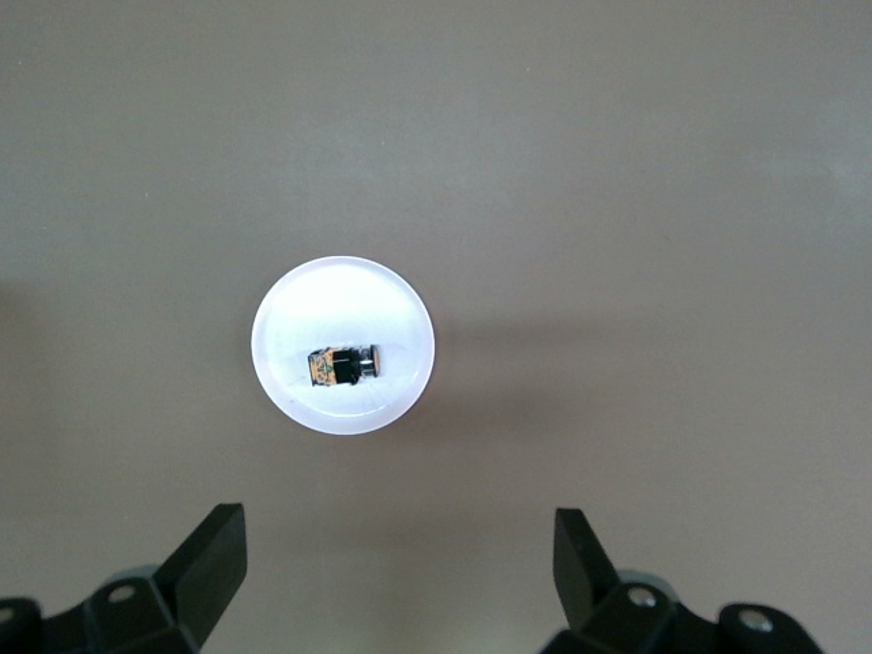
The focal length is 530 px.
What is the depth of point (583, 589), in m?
0.118
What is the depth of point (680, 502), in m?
0.596
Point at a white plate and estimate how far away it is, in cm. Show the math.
Pixel: (334, 300)
Edge pixels: (251, 345), (433, 345)
Apparent span = 433 - 251 = 182 px
Actual span ≈ 18.6 cm
Depth = focal length · actual span / apparent span = 530 · 18.6 / 182 = 54.2 cm
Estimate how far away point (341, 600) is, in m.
0.600
